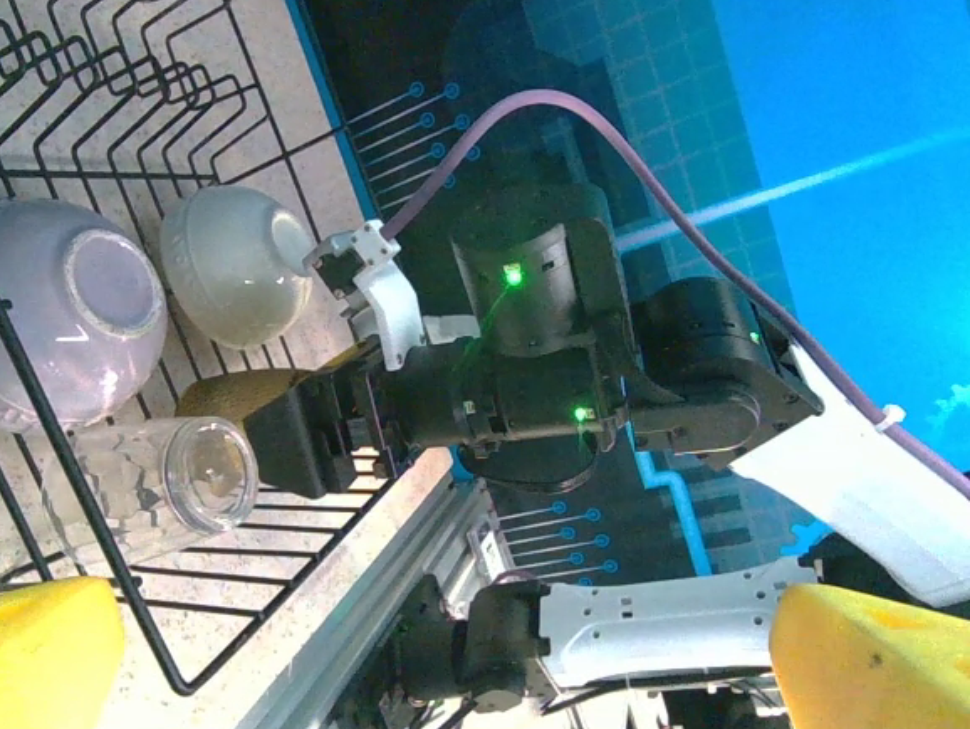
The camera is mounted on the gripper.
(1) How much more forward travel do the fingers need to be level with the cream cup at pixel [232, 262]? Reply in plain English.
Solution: Measured along the approach axis, the fingertips are short of the cream cup at pixel [232, 262] by 32.6 centimeters.
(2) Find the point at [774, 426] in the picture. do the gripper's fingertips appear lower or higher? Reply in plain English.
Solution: In the picture, the gripper's fingertips appear lower than the point at [774, 426].
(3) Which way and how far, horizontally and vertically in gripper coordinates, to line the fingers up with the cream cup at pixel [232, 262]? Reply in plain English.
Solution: The alignment correction needed for the cream cup at pixel [232, 262] in the gripper's own frame is 13.3 centimeters left and 4.9 centimeters down.
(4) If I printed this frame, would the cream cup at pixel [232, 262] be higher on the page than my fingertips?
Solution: Yes.
